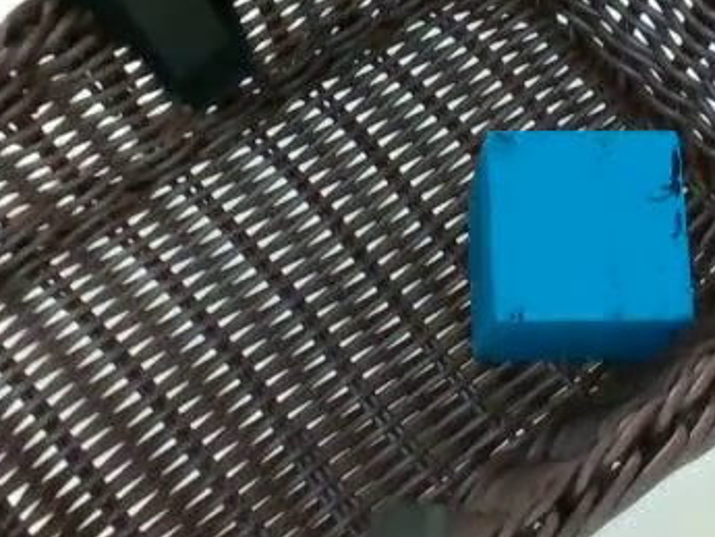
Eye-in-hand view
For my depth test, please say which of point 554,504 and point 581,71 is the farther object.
point 581,71

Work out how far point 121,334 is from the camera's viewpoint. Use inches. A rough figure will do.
18

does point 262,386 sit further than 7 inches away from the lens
Yep.

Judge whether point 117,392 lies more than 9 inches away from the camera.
Yep.

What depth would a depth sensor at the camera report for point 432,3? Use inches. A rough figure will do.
19

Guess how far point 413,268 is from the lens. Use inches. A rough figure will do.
18

